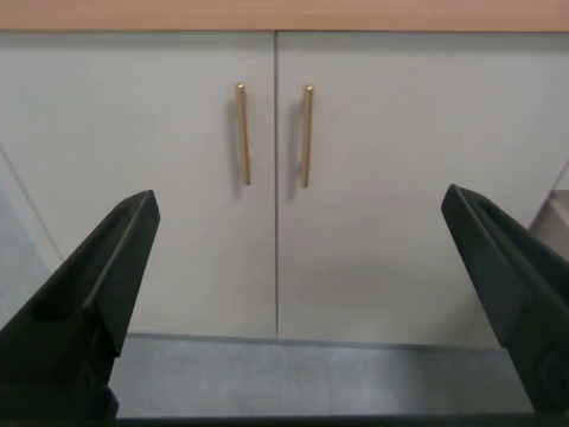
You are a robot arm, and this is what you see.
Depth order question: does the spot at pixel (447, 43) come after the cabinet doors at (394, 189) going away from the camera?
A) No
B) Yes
A) No
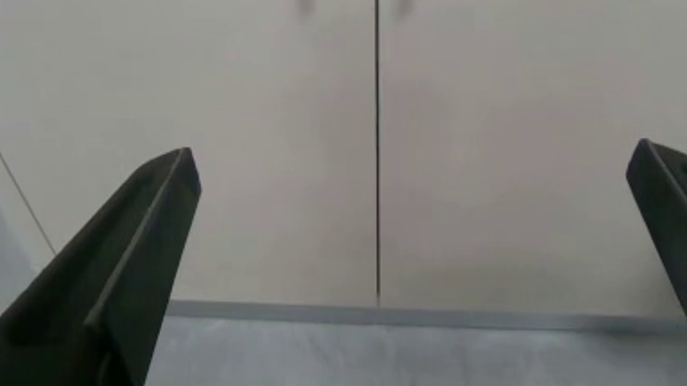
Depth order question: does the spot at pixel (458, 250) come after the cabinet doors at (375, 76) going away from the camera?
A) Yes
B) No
A) Yes
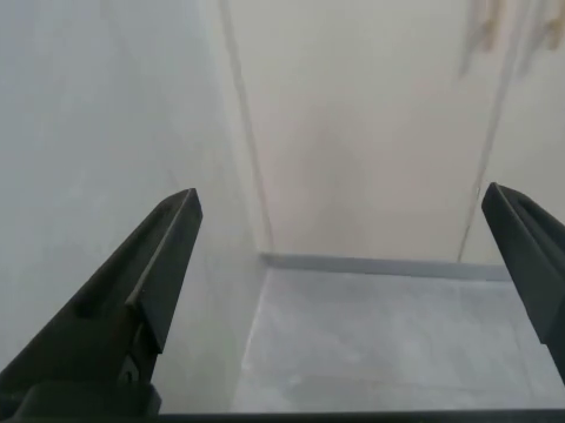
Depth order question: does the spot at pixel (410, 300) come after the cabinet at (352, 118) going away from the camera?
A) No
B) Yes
B) Yes
